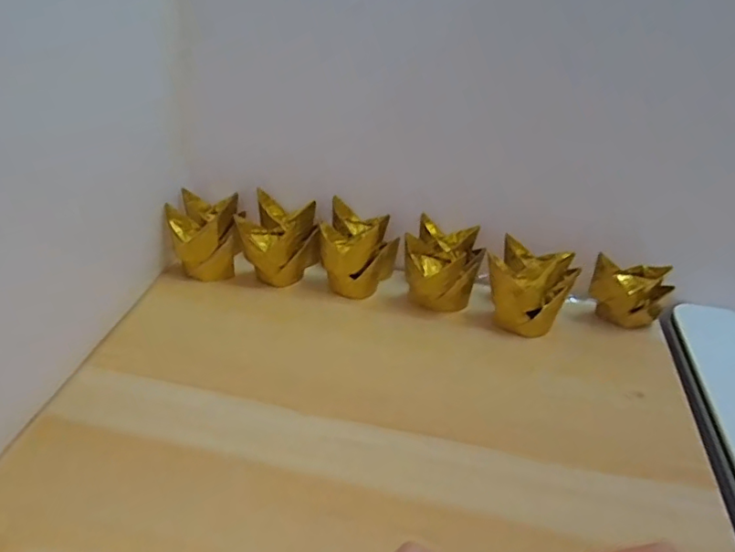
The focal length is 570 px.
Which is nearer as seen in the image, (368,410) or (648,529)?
(648,529)

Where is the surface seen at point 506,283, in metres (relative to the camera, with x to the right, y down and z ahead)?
(0.115, 0.007, 0.483)

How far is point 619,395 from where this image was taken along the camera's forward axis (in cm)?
44.4

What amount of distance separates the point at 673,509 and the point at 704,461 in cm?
5.6

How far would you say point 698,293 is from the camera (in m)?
0.675

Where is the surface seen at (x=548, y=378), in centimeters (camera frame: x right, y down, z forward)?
(14.3, 8.2, 46.1)

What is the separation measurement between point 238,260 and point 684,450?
40.2 centimetres

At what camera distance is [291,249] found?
1.721ft

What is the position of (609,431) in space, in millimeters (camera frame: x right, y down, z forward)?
(173, 112, 419)

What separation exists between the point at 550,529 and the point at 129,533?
246 mm

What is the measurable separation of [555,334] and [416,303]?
4.81 inches

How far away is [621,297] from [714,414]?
113 millimetres

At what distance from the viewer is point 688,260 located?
66.6 centimetres

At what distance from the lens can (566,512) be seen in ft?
1.169

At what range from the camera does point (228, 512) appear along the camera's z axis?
337 mm

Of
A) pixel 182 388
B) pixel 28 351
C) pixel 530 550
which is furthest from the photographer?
pixel 28 351

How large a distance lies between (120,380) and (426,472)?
234 millimetres

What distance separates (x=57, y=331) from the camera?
0.487 meters

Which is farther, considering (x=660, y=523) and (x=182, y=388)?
(x=182, y=388)

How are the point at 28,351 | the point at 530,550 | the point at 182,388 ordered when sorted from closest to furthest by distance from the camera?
the point at 530,550 < the point at 182,388 < the point at 28,351

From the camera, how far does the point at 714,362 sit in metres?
0.463

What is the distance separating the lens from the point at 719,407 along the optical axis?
43.0 cm
